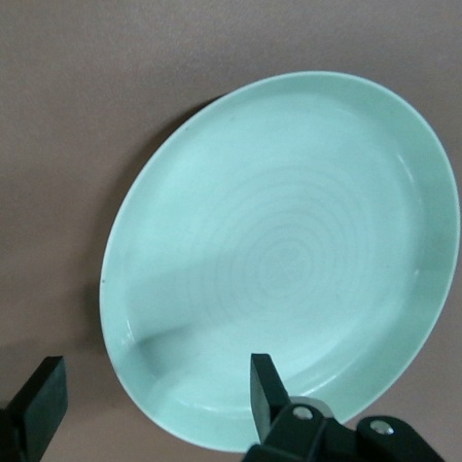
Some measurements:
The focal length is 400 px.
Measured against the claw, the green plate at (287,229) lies right.
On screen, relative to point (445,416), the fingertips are higher.
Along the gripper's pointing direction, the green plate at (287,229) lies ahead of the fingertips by 3.3 centimetres.
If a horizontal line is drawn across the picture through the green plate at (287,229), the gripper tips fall below it.
